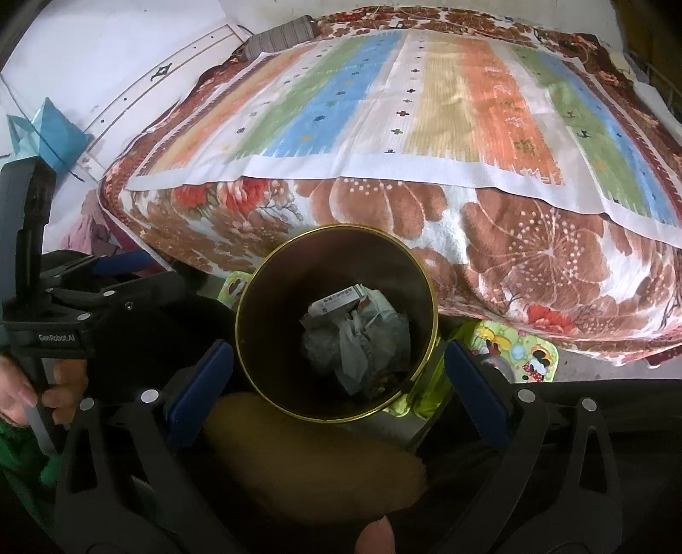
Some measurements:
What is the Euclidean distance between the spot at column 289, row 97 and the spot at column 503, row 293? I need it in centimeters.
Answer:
57.3 cm
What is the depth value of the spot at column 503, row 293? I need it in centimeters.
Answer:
30.2 cm
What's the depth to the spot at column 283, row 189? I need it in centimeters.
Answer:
34.8 cm
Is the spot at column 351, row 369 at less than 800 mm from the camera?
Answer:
yes
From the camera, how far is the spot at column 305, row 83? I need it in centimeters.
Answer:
53.0 cm
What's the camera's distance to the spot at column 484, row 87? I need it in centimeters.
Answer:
36.4 cm
